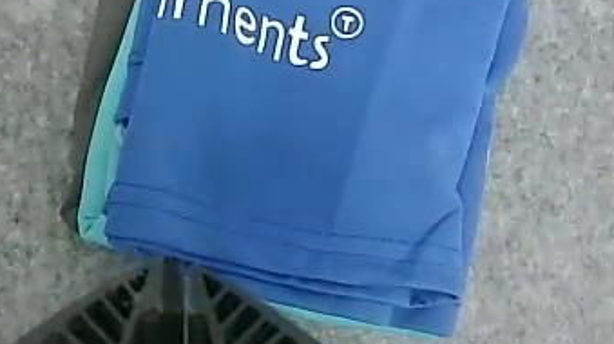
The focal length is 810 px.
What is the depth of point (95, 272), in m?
0.304
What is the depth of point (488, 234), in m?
0.376
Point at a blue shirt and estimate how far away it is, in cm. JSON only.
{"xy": [310, 76], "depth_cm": 28.8}
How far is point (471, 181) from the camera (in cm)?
30.5
